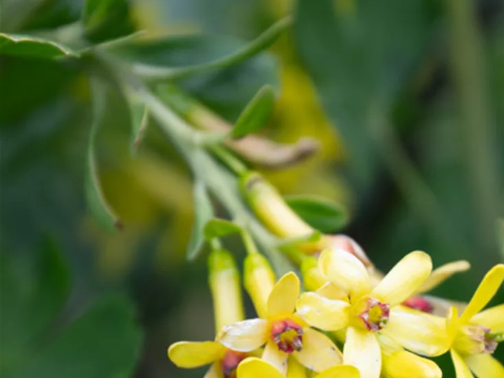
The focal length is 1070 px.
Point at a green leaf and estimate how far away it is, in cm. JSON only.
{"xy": [91, 165], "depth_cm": 13.2}
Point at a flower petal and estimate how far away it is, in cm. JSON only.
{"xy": [418, 332], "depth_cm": 11.4}
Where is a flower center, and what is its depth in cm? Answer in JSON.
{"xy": [476, 340], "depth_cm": 11.5}
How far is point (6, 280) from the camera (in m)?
0.168
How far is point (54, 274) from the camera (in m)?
0.164
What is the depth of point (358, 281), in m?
0.114
